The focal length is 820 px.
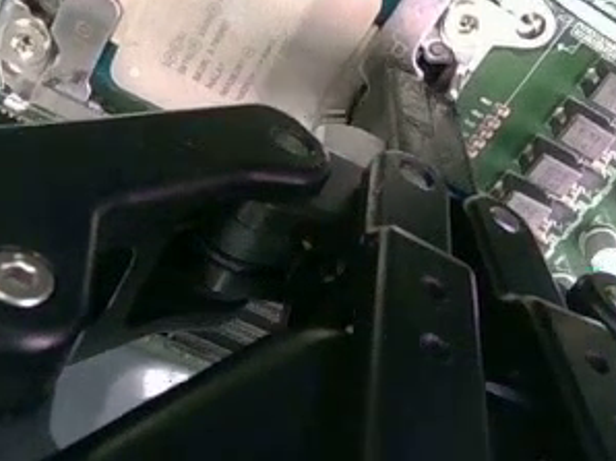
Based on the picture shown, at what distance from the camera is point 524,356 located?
0.320ft

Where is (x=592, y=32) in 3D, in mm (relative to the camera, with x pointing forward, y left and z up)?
(154, -55, 39)

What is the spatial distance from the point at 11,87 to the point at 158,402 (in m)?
0.112

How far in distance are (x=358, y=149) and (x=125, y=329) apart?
48mm

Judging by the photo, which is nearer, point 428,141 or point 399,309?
point 399,309

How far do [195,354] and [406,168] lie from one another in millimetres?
101

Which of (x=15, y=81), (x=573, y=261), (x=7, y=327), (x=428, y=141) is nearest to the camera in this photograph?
(x=7, y=327)

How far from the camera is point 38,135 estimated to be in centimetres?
8.8

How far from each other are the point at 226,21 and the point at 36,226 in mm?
82

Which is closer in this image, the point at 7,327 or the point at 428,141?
the point at 7,327

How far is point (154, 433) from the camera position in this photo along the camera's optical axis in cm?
7.0

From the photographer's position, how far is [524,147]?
0.558 feet

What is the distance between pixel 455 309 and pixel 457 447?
2.2cm

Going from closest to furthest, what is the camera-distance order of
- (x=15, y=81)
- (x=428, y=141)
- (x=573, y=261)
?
(x=428, y=141), (x=15, y=81), (x=573, y=261)

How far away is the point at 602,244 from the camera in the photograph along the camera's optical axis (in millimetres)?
177

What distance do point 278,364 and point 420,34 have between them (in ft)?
0.283

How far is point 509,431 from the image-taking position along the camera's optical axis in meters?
0.089

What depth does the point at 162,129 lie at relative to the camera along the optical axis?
10.0cm

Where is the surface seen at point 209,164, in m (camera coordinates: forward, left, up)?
(0.099, 0.012, 0.008)

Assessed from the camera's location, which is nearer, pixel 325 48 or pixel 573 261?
pixel 325 48

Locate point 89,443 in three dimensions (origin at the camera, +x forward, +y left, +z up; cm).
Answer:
(6.8, 1.7, -1.7)

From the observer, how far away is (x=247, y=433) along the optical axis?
74mm

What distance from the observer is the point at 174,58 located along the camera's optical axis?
155 mm
